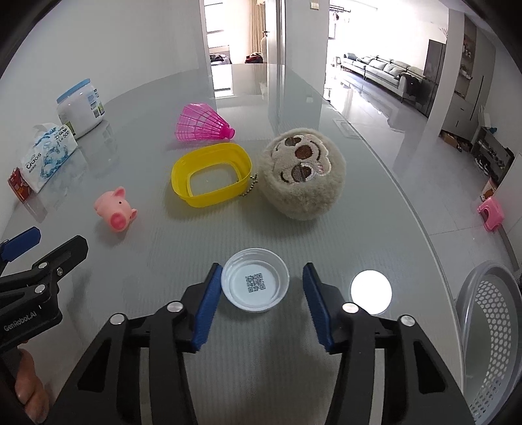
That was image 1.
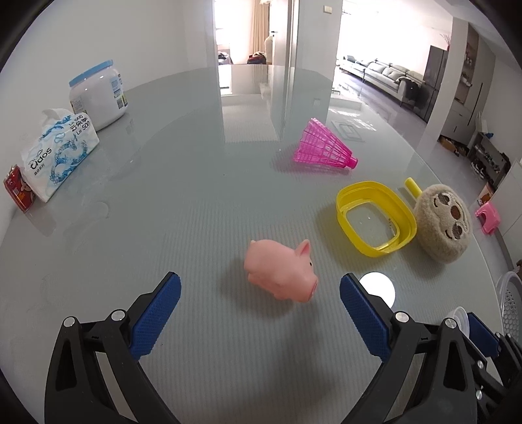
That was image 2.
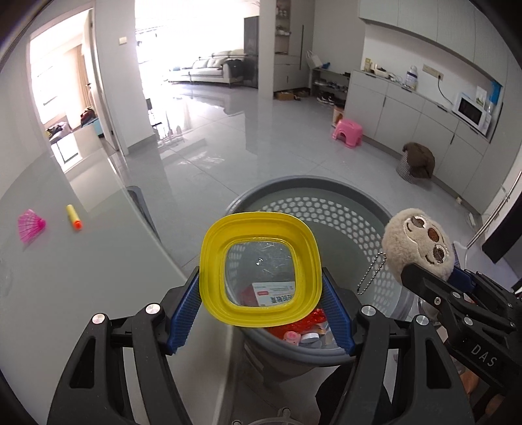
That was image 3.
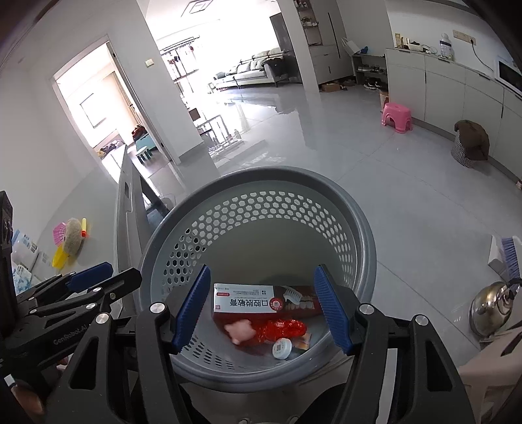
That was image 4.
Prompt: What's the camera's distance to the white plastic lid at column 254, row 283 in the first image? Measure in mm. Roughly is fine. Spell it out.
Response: one hundred eighteen millimetres

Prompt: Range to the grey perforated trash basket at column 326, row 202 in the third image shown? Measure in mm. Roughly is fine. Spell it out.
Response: three hundred twenty-seven millimetres

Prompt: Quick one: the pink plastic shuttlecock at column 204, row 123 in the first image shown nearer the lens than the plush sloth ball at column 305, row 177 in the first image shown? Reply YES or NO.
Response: NO

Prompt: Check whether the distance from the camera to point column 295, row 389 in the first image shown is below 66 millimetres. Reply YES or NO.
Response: NO

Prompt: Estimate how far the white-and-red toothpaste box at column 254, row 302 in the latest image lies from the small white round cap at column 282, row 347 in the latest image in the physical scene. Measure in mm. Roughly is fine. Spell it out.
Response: ninety millimetres

